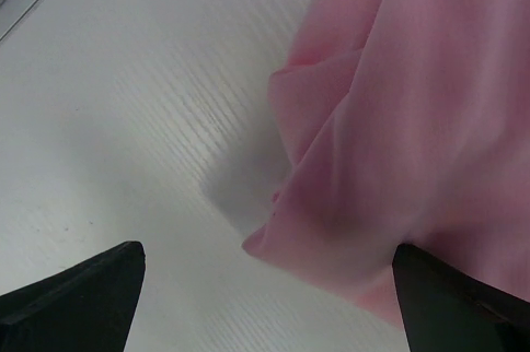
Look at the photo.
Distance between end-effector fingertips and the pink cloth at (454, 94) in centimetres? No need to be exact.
8 centimetres
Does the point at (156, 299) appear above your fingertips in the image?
no
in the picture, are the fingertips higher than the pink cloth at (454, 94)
no
